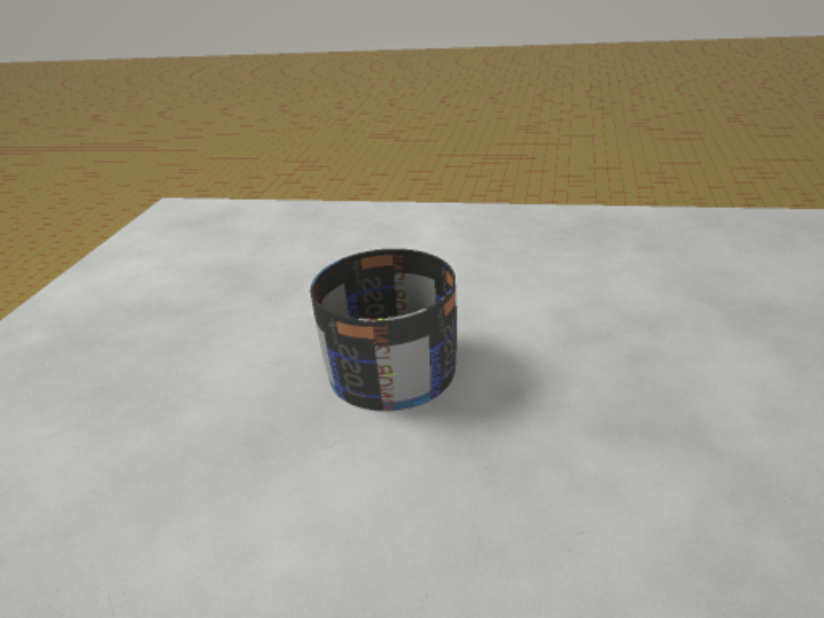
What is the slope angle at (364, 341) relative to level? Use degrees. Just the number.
90
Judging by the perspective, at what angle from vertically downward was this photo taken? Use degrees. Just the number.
58
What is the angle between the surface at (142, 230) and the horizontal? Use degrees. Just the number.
0
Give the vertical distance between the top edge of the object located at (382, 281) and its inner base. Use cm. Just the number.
3.9
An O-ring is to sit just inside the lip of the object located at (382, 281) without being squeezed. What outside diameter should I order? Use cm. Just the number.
5.4
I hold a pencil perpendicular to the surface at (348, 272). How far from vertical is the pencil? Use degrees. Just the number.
90
